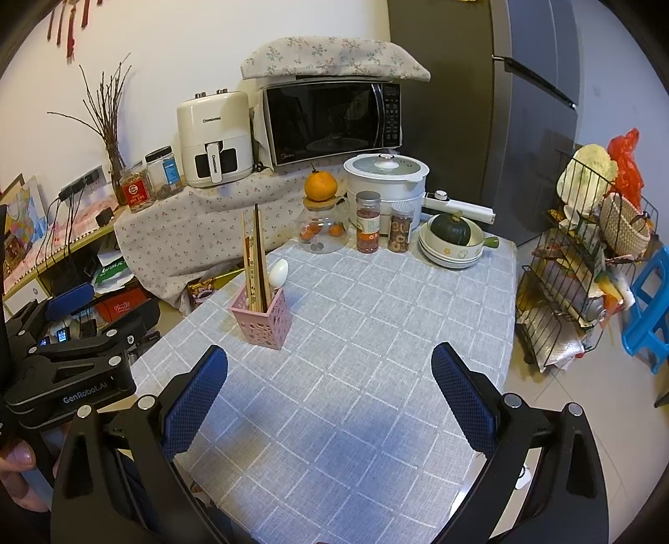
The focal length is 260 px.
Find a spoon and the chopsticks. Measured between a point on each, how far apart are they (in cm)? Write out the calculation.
Spoon: at (278, 272), depth ≈ 41.7 cm
Chopsticks: at (255, 260), depth ≈ 42.2 cm
Gap across the image ≈ 4.7 cm
Depth gap = 42.2 − 41.7 = 0.5 cm
Total distance = √(gap across the image² + depth gap²) = √(4.7² + 0.5²) = 4.7 cm
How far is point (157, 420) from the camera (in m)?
0.062
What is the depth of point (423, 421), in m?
0.329
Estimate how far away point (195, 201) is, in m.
0.696
